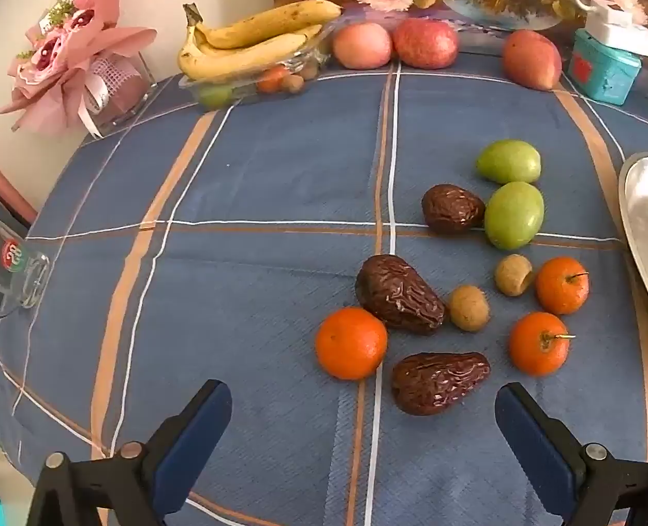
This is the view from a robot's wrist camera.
Prompt: Of the spot at pixel (166, 442) and the spot at pixel (221, 160), which is a longer way from the camera?
Response: Measured from the camera, the farther of the spot at pixel (166, 442) and the spot at pixel (221, 160) is the spot at pixel (221, 160).

Prompt: Find the distance between the spot at pixel (308, 85) and the spot at pixel (207, 490).
Response: The distance from the spot at pixel (308, 85) to the spot at pixel (207, 490) is 15.8 inches.

Prompt: Who's closer to the camera, the spot at pixel (207, 490) or the spot at pixel (584, 108)?
Response: Of the spot at pixel (584, 108) and the spot at pixel (207, 490), the one nearer the lens is the spot at pixel (207, 490).

Prompt: Let me know the depth of the spot at pixel (351, 187).
Response: The z-distance from the camera to the spot at pixel (351, 187) is 9.6 inches.

